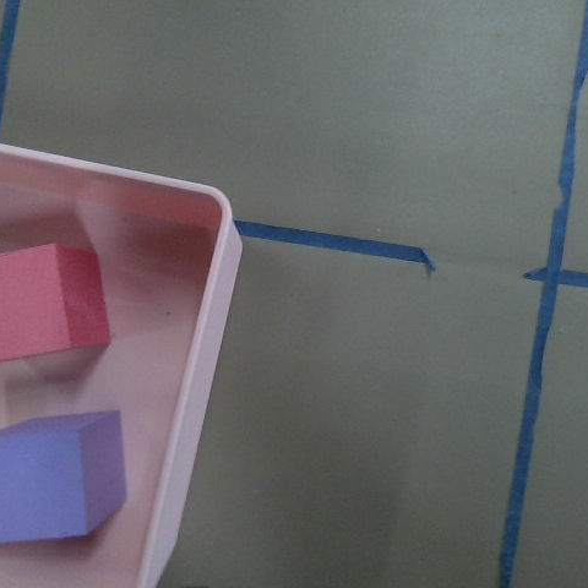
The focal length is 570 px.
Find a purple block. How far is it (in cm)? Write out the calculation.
Position in the image: (52, 480)
Endpoints: (46, 418), (57, 536)
Apparent span = sqrt((57 - 46)**2 + (536 - 418)**2) = 119 px
Real span ~ 7.4 cm
Distance = focal length * real span / apparent span = 570 * 7.4 / 119 = 35.4 cm
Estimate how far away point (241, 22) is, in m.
0.395
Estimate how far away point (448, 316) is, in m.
0.387
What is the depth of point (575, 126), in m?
0.390
